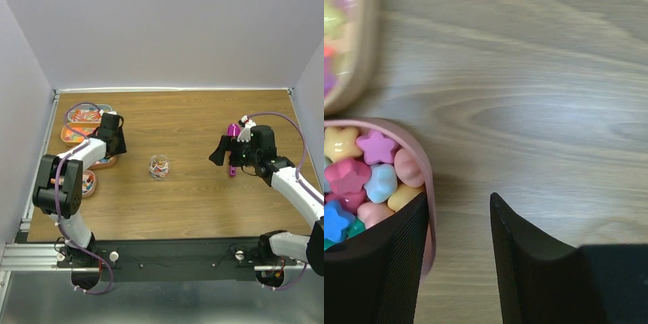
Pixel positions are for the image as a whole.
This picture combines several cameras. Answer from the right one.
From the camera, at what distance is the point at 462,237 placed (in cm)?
18.6

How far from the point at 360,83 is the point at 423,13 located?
0.185ft

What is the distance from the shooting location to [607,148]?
0.190 metres

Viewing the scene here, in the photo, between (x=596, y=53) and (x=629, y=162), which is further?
(x=629, y=162)

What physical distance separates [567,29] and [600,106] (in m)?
0.054

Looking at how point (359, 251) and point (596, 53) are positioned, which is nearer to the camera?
point (359, 251)

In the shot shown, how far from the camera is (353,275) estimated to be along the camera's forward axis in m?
0.050

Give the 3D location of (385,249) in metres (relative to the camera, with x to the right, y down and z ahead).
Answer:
(-0.028, 0.025, 0.072)

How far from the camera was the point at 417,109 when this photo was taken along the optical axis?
0.535ft

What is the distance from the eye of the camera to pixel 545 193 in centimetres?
18.9

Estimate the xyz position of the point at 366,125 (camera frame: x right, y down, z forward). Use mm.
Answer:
(-65, -20, 139)

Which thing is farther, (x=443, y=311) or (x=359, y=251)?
(x=443, y=311)

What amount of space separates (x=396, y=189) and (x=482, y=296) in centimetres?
10.9

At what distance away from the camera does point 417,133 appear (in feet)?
0.545

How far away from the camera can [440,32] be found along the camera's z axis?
15.6 cm

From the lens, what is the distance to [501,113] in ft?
0.565

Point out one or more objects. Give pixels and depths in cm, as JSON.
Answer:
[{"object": "pink tray", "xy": [423, 175], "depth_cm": 14.2}]

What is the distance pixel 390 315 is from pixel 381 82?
0.422 ft
